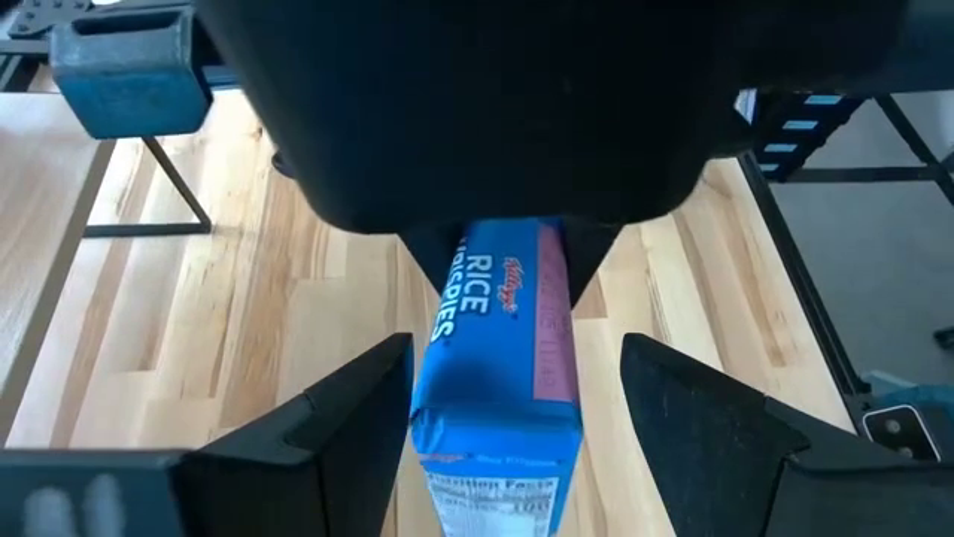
### How far off is the blue cereal box at (x=495, y=404) from whoever took this picture (cm)? Digits only.
10.8

### Tell me the sideways offset of the blue cereal box at (x=495, y=404) relative to the end effector. Answer in cm.
0.7 to the left

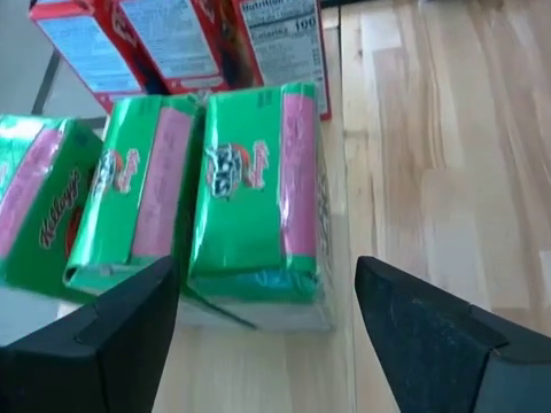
### How far off is the green cardboard cereal box at (x=261, y=271) from whoever took this picture (cm)? Digits only.
10.3

### Tell me the sideways offset of the green cardboard cereal box at (x=261, y=271) relative to the end effector. Answer in cm.
0.4 to the left

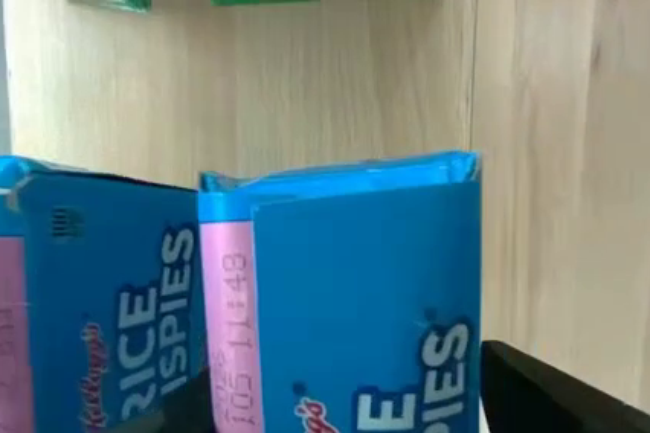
### How far off is the blue cereal box at (x=341, y=244) from whoever took this picture (cm)? Digits only.
6.1

### Tell me the sideways offset of the blue cereal box at (x=341, y=244) relative to the end effector. Answer in cm.
0.9 to the left

